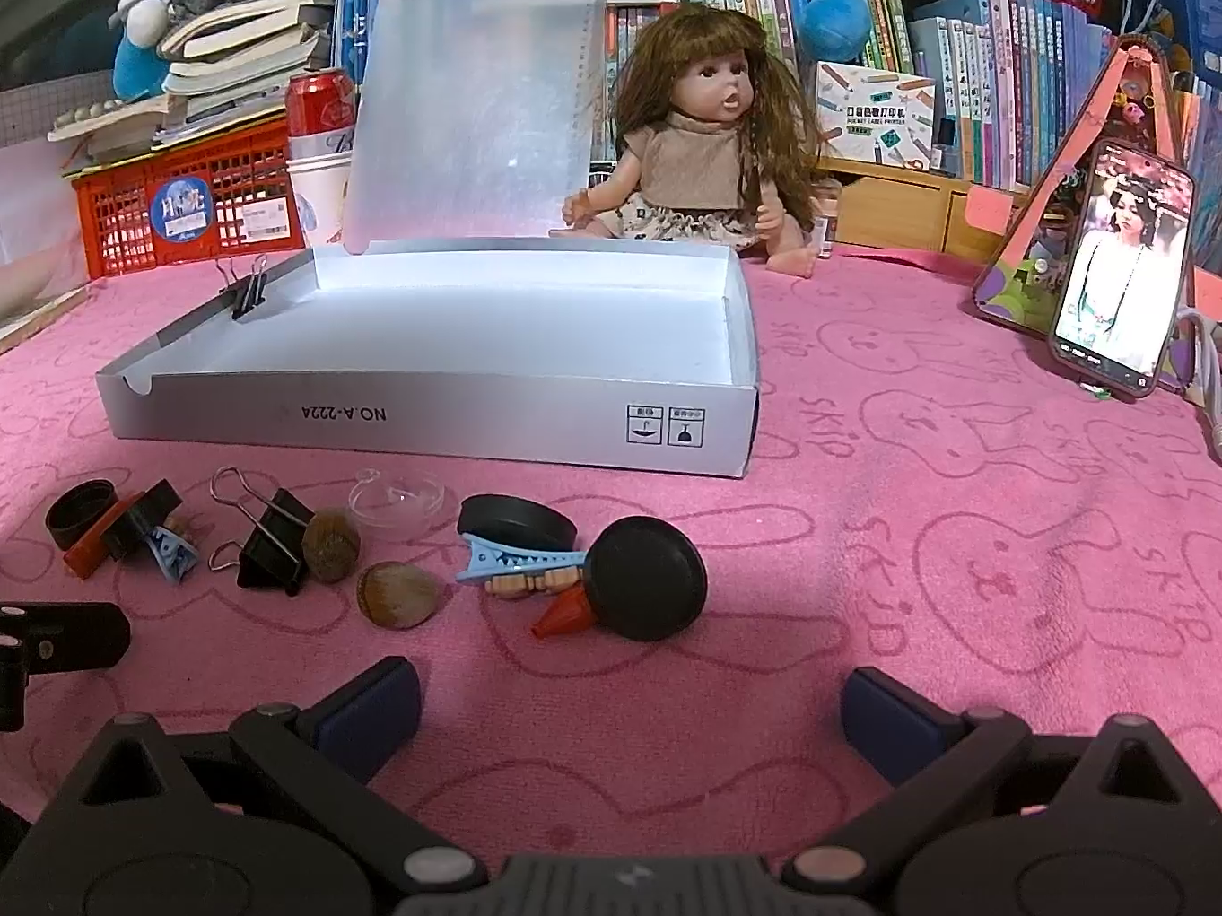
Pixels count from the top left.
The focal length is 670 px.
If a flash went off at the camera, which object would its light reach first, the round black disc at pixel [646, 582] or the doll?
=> the round black disc
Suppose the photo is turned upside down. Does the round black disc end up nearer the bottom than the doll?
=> no
